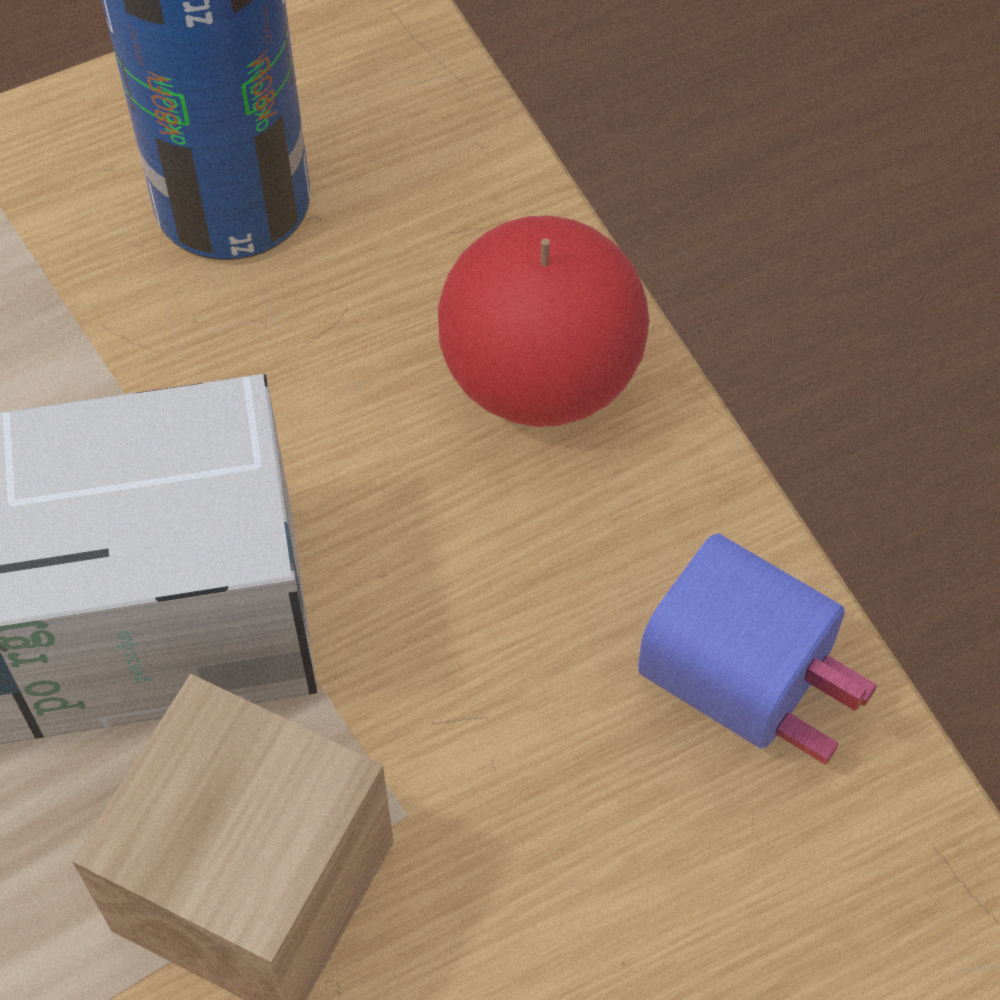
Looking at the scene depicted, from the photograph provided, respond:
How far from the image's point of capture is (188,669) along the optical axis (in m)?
0.545

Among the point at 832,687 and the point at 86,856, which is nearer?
the point at 86,856

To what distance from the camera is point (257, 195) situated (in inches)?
24.57

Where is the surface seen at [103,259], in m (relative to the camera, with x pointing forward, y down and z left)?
(0.653, -0.080, 0.132)

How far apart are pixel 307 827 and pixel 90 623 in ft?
0.260

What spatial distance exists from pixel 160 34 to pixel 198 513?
0.465 feet

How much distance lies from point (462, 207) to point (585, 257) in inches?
3.75

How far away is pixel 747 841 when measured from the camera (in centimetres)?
55.2

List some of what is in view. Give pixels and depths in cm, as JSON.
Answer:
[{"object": "cube", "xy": [238, 845], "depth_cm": 49.1}]

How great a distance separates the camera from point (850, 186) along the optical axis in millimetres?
1769

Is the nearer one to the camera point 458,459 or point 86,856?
point 86,856

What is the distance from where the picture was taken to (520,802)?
55.7cm

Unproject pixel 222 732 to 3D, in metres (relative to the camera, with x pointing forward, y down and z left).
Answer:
(0.506, 0.060, 0.072)

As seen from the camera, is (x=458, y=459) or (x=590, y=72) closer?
(x=458, y=459)

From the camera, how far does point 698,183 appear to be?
1.771 m

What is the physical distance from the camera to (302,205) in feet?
2.134

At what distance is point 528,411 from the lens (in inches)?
23.19

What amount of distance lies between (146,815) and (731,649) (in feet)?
0.538
